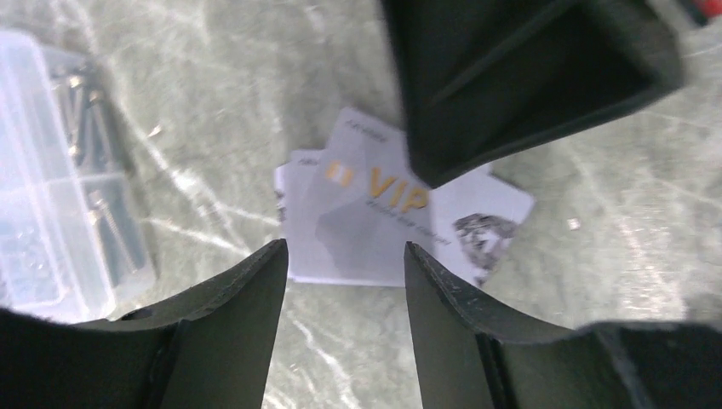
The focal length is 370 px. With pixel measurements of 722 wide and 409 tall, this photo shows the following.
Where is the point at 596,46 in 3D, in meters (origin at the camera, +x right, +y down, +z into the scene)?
(0.046, -0.031, 0.070)

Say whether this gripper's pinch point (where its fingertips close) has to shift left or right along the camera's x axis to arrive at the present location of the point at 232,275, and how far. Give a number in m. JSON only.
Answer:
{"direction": "left", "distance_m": 0.030}

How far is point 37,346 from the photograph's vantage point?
0.039 m

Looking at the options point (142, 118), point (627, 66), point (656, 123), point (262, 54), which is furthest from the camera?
point (142, 118)

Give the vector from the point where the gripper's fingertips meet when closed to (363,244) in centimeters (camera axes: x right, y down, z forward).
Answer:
(0.7, 0.0, 2.0)

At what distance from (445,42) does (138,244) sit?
7.58 inches

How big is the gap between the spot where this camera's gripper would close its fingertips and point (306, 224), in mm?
34

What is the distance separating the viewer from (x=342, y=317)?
180 millimetres

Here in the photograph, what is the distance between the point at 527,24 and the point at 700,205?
0.115 metres

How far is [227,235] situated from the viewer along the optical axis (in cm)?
19.0

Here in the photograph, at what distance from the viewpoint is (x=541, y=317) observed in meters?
0.154

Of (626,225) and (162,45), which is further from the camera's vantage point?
(162,45)

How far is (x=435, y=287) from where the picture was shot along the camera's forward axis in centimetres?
9.6

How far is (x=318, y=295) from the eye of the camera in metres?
0.181

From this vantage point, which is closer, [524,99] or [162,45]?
[524,99]

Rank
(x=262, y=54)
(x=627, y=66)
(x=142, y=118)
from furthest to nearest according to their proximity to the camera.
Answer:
(x=142, y=118) > (x=262, y=54) > (x=627, y=66)

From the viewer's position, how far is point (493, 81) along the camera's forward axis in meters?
0.088

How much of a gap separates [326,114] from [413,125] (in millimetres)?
64

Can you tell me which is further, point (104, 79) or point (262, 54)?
point (104, 79)

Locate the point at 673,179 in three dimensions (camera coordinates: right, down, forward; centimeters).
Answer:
(11.4, -1.0, 13.3)

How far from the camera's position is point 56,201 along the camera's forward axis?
0.530 ft

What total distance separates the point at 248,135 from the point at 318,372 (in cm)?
12.5

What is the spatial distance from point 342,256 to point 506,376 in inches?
4.95

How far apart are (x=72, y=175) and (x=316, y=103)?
0.384ft

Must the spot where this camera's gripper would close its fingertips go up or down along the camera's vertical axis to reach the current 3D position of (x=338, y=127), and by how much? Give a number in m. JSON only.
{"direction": "up", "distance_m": 0.053}

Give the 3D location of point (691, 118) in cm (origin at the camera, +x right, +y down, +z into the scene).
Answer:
(11.7, -3.1, 12.8)

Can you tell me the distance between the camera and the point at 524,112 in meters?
0.088
